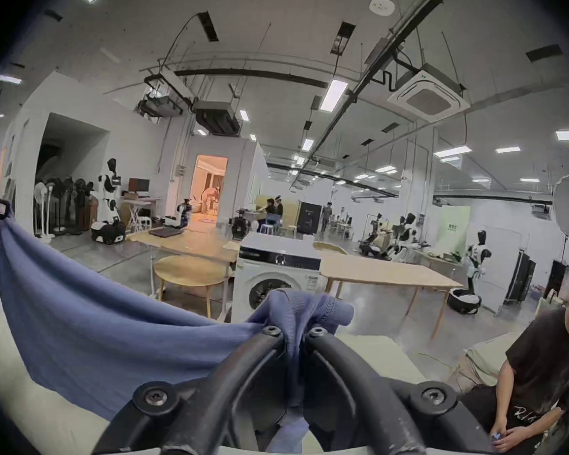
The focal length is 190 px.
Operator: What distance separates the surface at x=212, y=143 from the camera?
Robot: 569.6 cm
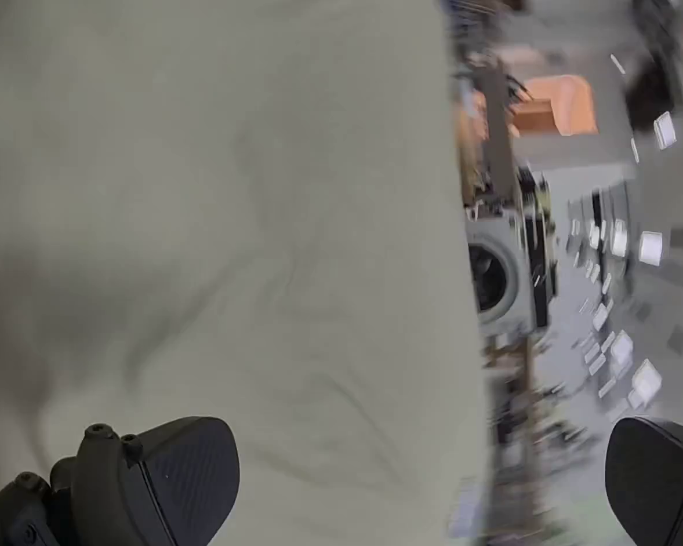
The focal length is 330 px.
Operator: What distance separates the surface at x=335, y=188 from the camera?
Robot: 31.5 cm
